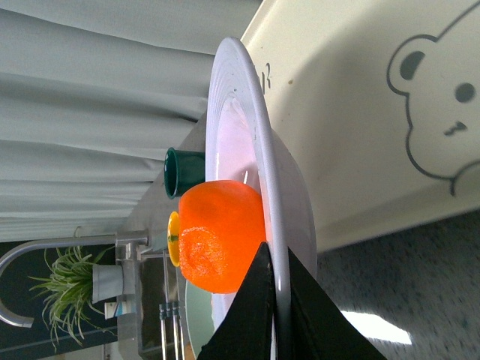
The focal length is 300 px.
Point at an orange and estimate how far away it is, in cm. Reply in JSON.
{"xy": [220, 232], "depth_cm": 14.6}
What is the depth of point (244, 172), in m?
0.216
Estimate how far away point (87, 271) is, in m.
1.362
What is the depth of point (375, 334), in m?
0.204
